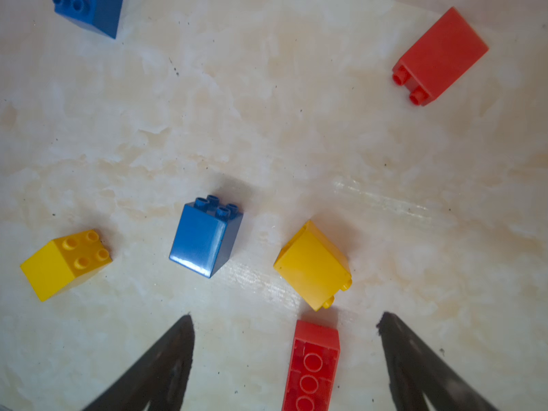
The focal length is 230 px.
(1) depth check: the blue square brick seen at column 206, row 237 vs pixel column 282, row 302, which is farther
A: pixel column 282, row 302
B: the blue square brick seen at column 206, row 237
Solution: A
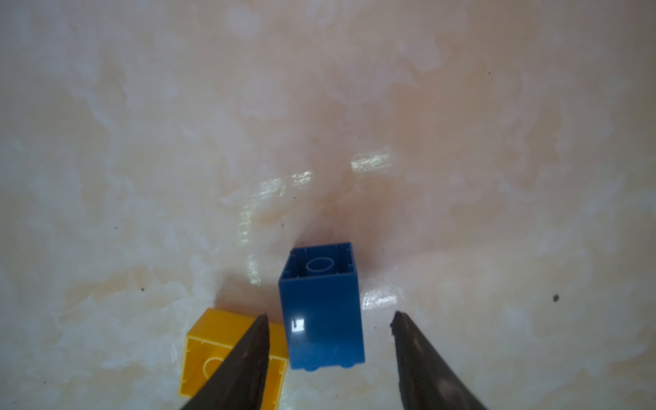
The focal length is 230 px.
(2) depth check: pixel column 322, row 371 vs the small blue lego seen at column 321, row 308, which is farther
A: the small blue lego seen at column 321, row 308
B: pixel column 322, row 371
Solution: B
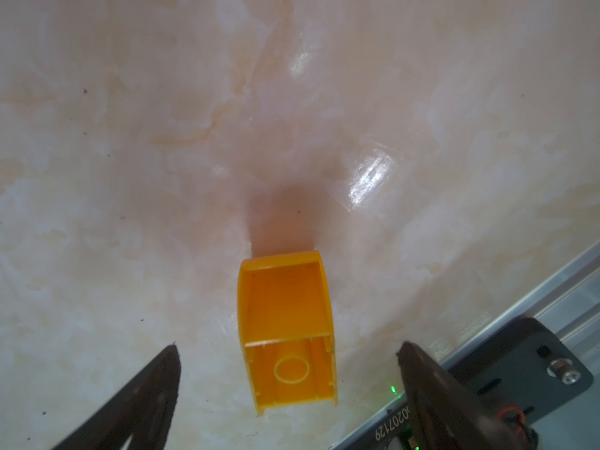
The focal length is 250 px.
(3) depth check: the yellow lego seen at column 287, row 331 vs the aluminium side rail seen at column 567, row 289, which is farther
A: the yellow lego
B: the aluminium side rail
Solution: B
